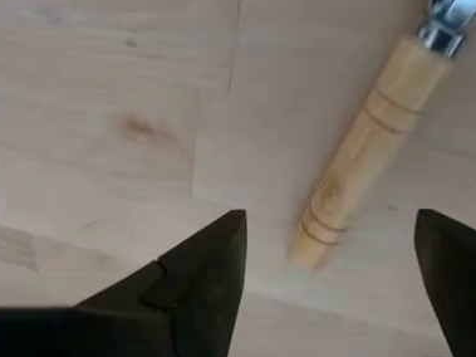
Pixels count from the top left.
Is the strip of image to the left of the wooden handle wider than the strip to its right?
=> Yes.
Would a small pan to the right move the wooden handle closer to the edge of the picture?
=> No.
